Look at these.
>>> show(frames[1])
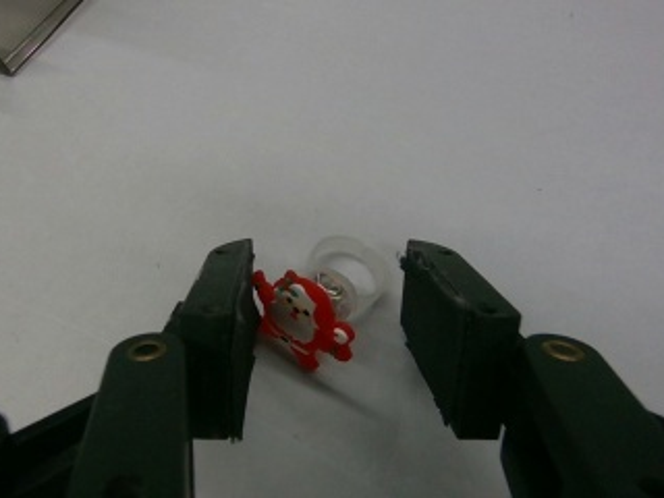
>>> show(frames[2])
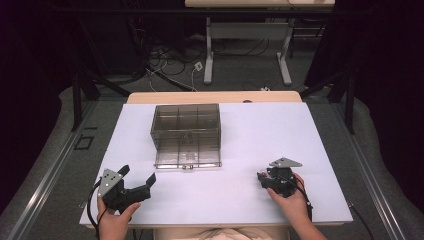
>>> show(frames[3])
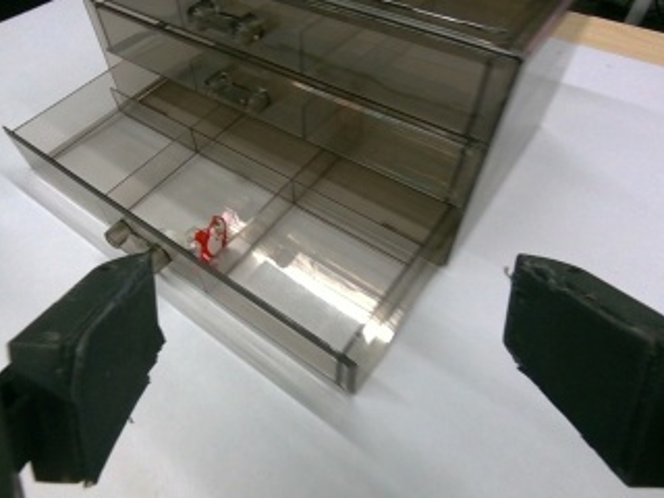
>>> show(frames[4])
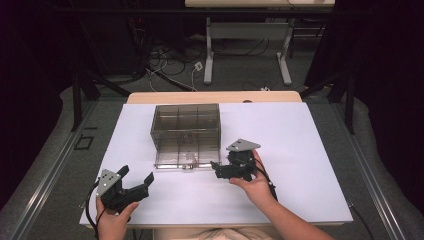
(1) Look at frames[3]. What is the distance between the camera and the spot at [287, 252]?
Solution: 8.5 in
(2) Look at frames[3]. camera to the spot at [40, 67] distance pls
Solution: 12.6 in
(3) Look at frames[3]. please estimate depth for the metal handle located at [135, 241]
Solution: 7.8 in
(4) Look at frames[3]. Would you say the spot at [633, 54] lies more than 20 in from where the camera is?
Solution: No
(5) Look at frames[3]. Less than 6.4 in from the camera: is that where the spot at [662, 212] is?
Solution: No
